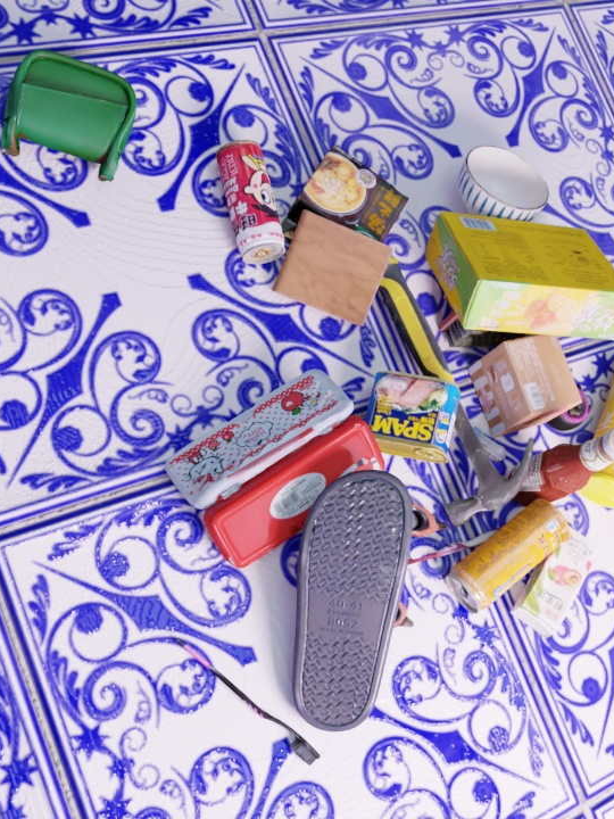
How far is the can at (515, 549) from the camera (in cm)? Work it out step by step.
Opposite edges: (456, 598), (559, 512)
Physical span parallel to the image plane ≈ 15.2 cm
Span in the image = sqrt((559 - 456)^2 + (598 - 512)^2) = 134 px
Focal length ≈ 1040 px
Depth = focal length * physical span / span in the image = 1040 * 15.2 / 134 = 118.0 cm
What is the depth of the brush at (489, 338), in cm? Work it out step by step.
Opposite edges: (446, 314), (522, 336)
Physical span parallel to the image plane ≈ 9.7 cm
Span in the image = sqrt((522 - 446)^2 + (336 - 314)^2) = 79 px
Depth = focal length * physical span / span in the image = 1040 * 9.7 / 79 = 127.7 cm
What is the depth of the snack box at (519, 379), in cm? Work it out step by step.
Opposite edges: (478, 401), (569, 368)
Physical span parallel to the image plane ≈ 11.6 cm
Span in the image = sqrt((569 - 478)^2 + (401 - 368)^2) = 97 px
Depth = focal length * physical span / span in the image = 1040 * 11.6 / 97 = 124.4 cm
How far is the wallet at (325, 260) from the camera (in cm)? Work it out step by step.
Opposite edges: (287, 251), (378, 288)
Physical span parallel to the image plane ≈ 11.3 cm
Span in the image = sqrt((378 - 287)^2 + (288 - 251)^2) = 98 px
Depth = focal length * physical span / span in the image = 1040 * 11.3 / 98 = 119.9 cm
